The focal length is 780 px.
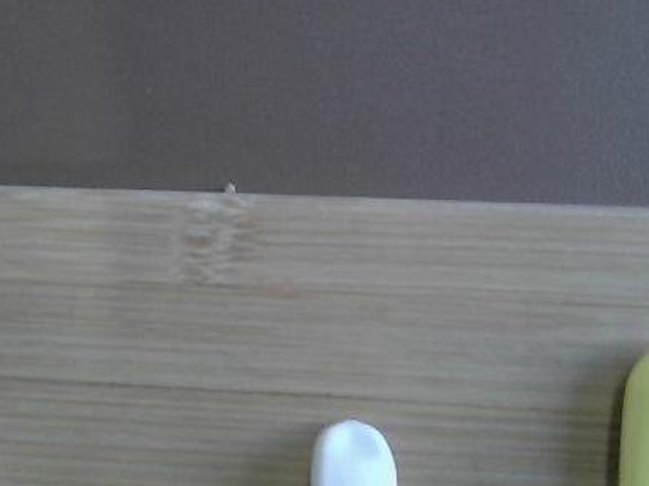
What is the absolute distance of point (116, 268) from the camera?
0.17 meters

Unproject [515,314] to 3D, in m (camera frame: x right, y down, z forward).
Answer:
(0.039, 0.015, 0.164)

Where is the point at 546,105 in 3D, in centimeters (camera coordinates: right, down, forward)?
(4.9, -3.0, 17.9)

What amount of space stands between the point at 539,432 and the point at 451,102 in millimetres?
74

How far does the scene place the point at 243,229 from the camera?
0.539ft

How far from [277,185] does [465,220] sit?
0.142ft

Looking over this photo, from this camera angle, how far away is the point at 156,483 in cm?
16.6

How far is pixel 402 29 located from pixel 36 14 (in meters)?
0.08

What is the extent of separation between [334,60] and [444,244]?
0.05m

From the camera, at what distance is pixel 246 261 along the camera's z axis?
164 millimetres

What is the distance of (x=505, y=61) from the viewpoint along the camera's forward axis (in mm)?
178

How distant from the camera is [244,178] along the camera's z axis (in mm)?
179

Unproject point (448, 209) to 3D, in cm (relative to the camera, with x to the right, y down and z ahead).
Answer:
(2.5, -0.7, 16.5)

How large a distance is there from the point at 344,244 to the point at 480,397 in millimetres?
42

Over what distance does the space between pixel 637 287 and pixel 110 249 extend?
109 millimetres

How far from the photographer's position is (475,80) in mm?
178

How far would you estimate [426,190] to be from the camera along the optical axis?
0.587ft

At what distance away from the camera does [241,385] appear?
16.5 centimetres
